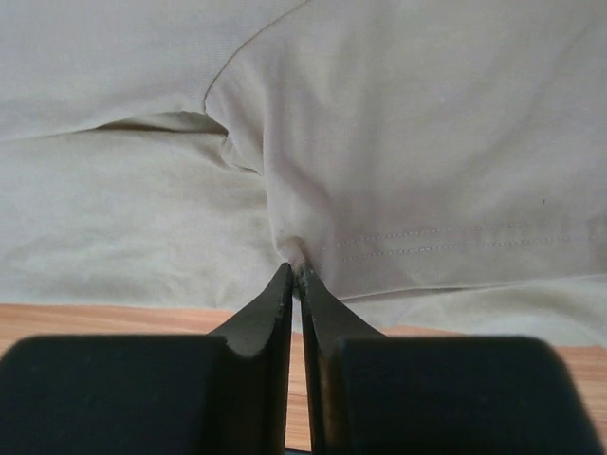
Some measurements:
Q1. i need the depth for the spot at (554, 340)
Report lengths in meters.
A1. I'd say 0.186 meters.

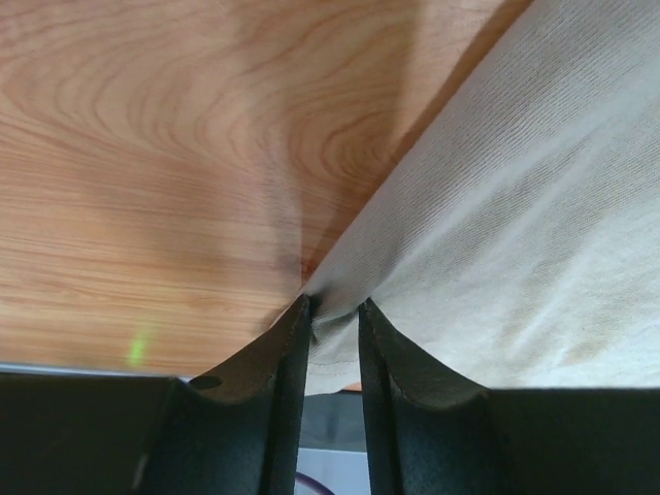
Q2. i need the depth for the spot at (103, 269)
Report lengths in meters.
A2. I'd say 0.140 meters.

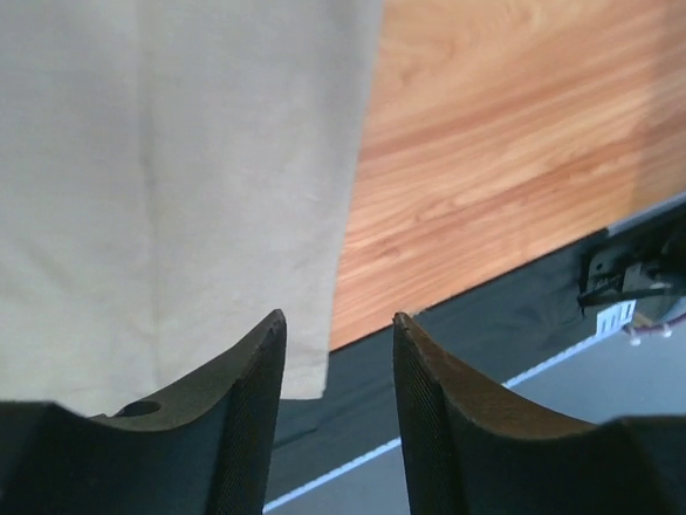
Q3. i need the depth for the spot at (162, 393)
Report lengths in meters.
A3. I'd say 0.083 meters.

